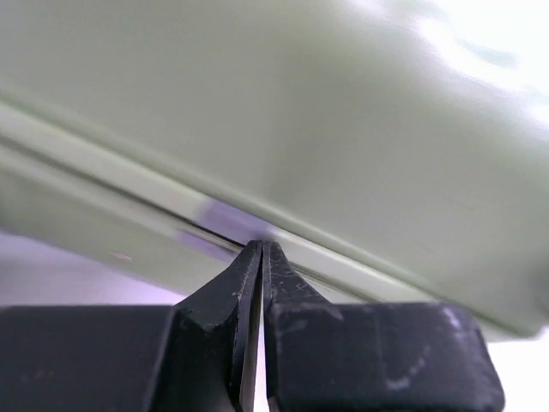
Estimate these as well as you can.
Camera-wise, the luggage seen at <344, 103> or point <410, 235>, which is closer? That's the luggage seen at <344, 103>.
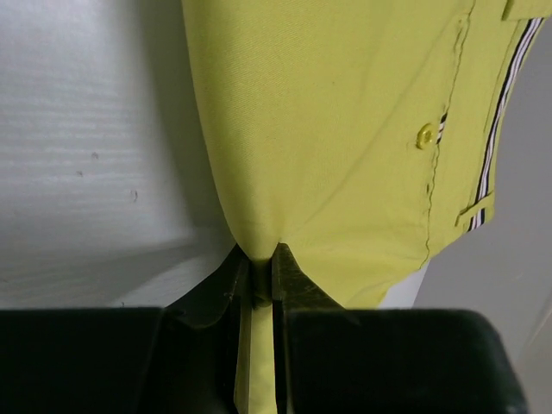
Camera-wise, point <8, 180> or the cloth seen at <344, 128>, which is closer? That's point <8, 180>.
